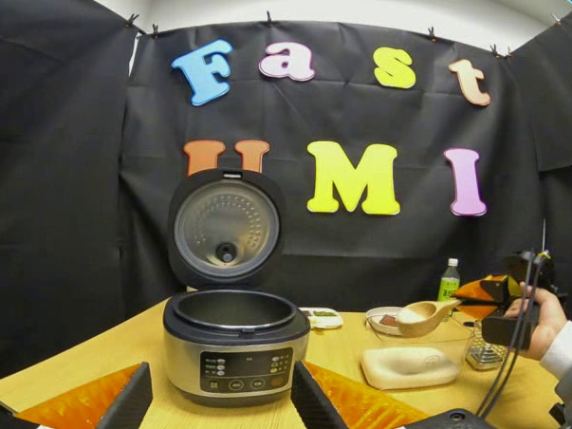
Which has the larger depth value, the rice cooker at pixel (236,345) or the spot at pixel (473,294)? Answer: spot at pixel (473,294)
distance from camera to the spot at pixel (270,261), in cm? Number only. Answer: 58.1
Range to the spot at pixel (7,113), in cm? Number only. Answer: 56.8
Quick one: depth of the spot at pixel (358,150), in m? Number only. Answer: 1.128
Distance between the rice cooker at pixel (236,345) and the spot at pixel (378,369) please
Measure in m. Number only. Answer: 0.278
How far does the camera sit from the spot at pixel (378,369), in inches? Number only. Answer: 17.6
